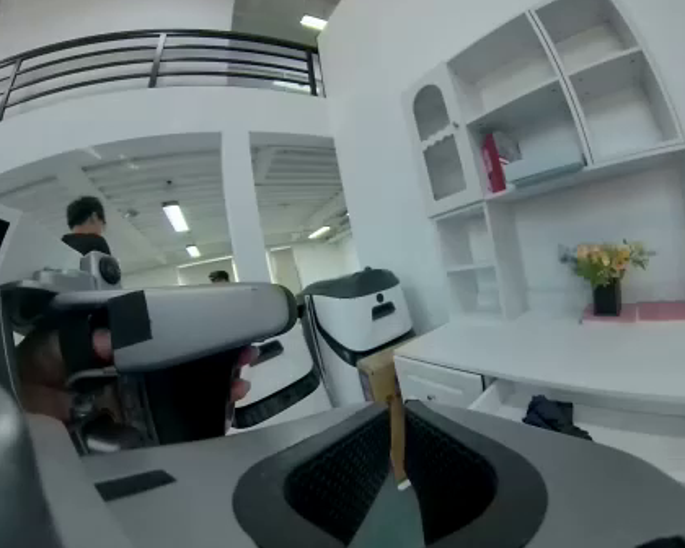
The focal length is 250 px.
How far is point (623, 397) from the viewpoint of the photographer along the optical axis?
0.824 feet

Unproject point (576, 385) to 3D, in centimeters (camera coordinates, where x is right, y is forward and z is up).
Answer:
(48.2, 34.7, -24.8)

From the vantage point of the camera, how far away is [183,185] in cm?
269.4

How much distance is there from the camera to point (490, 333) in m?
0.790

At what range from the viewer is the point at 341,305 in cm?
129.7

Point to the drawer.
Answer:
(653, 436)

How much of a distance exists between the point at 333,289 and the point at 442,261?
598 millimetres

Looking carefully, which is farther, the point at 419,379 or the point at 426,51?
the point at 426,51

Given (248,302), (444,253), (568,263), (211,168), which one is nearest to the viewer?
(248,302)

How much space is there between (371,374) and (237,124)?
2015mm

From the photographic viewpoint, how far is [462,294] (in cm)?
109.9

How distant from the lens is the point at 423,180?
41.32 inches

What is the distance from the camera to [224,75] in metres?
1.984

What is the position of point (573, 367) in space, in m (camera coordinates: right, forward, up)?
(0.537, 0.404, -0.233)

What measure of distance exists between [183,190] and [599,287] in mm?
3730

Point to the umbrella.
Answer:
[553, 418]

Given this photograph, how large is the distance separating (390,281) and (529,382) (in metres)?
1.004

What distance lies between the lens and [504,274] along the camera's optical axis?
83.3cm

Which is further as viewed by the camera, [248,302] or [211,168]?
[211,168]
